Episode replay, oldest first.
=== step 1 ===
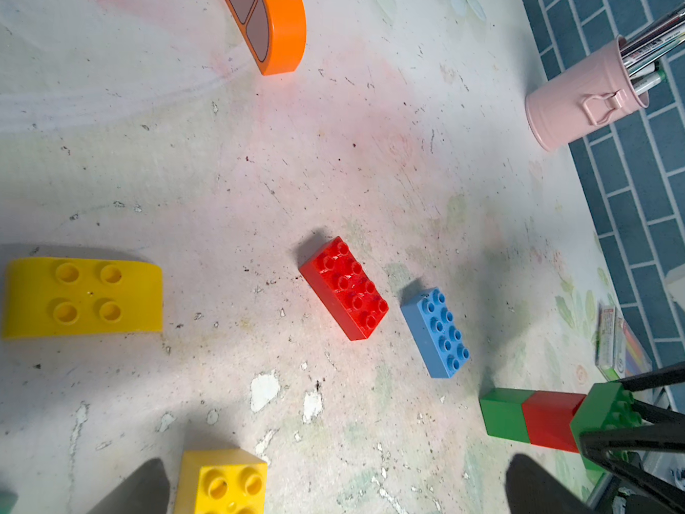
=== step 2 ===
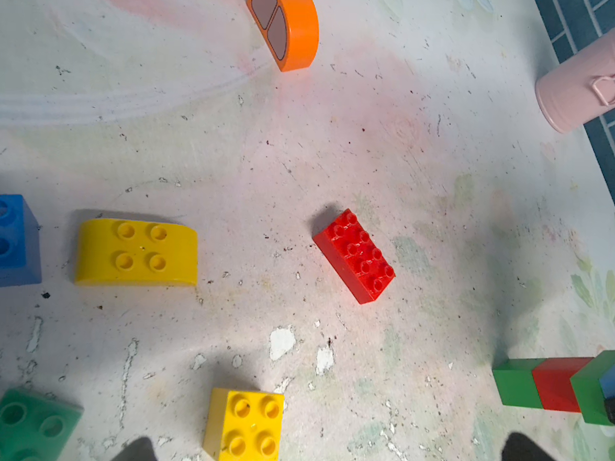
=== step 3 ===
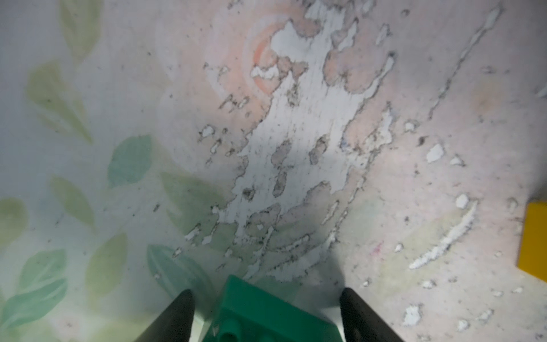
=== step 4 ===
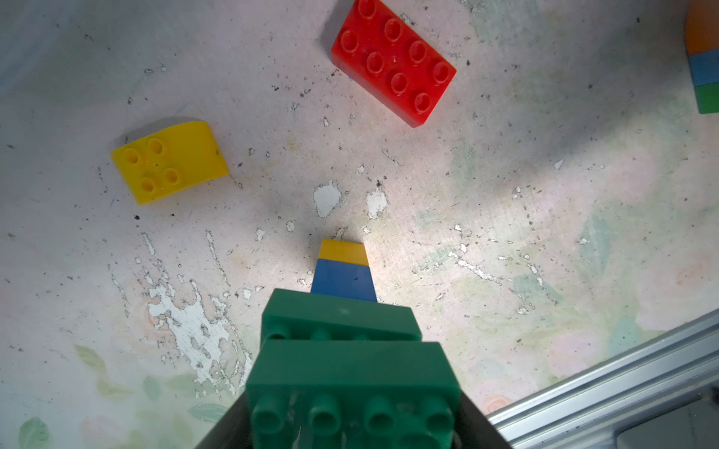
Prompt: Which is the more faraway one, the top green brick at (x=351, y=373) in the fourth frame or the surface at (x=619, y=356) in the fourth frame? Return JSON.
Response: {"value": "surface at (x=619, y=356) in the fourth frame"}

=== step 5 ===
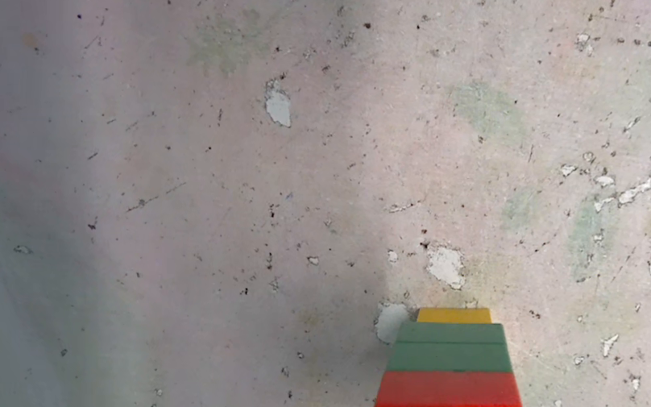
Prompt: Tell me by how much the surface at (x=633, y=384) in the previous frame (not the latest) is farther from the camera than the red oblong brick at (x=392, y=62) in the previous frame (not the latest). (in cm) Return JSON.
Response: {"value_cm": 10.3}

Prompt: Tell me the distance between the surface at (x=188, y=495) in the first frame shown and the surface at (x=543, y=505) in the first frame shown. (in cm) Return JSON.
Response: {"value_cm": 14.7}

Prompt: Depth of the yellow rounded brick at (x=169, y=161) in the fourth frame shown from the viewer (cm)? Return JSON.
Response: {"value_cm": 14.9}

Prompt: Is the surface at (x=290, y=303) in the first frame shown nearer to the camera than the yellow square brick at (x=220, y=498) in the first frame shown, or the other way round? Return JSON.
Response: {"value": "yellow square brick at (x=220, y=498) in the first frame shown"}

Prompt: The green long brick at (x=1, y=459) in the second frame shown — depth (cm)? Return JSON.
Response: {"value_cm": 15.2}

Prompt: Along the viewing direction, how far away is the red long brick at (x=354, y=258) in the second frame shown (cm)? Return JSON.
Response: {"value_cm": 26.3}

